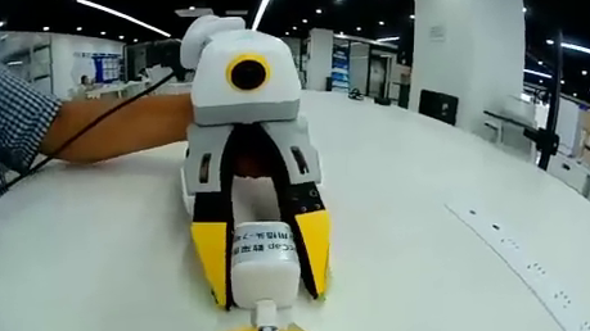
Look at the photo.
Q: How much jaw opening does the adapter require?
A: 3.3 cm
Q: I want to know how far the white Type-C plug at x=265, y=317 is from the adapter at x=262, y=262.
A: 2.9 cm
